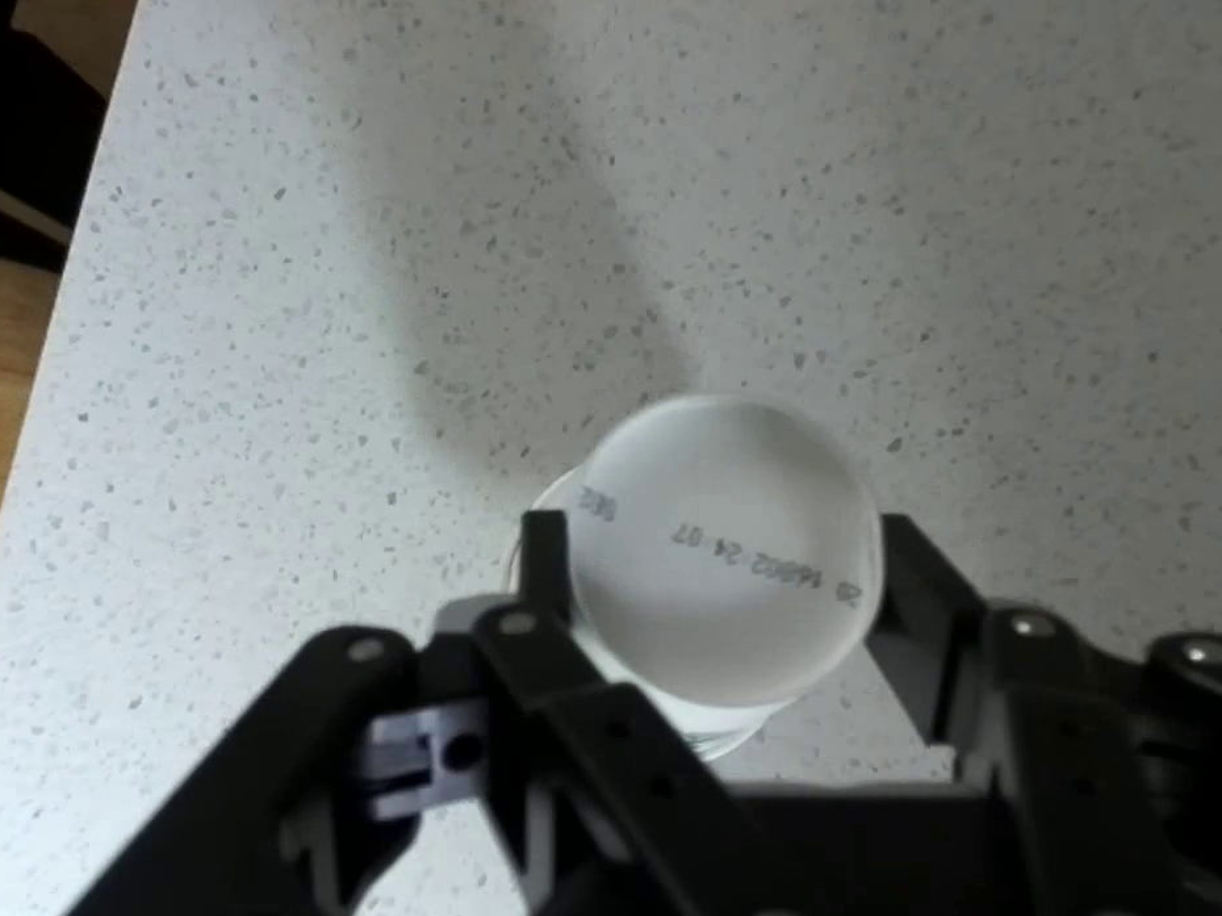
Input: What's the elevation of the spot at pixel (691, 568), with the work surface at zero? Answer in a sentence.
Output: It's 13.2 cm up.
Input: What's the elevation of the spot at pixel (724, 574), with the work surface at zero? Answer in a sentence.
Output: It's 13.3 cm up.
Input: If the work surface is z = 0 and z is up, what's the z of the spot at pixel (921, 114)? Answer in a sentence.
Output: It's 0.0 cm up.
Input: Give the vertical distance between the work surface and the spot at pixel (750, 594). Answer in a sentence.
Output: It's 13.4 cm up.
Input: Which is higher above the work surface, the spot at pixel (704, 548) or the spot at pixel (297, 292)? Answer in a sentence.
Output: It's the spot at pixel (704, 548).
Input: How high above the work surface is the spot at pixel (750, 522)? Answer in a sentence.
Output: It's 13.0 cm up.
